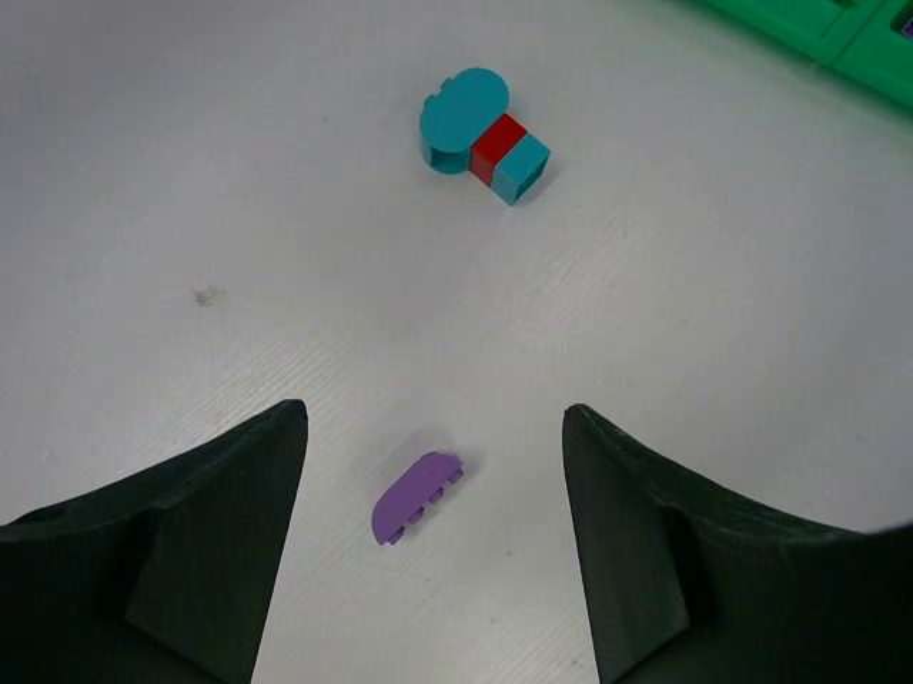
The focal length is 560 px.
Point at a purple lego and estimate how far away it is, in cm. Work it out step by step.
Location: (401, 506)
Endpoints: (374, 534), (453, 455)
Span in the image = sqrt((453 - 374)^2 + (534 - 455)^2) = 112 px
Physical span ≈ 6.0 cm
Depth = focal length * physical span / span in the image = 560 * 6.0 / 112 = 30.0 cm
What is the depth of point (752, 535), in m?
0.065
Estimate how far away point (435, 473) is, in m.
0.308
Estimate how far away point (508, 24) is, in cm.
38.1
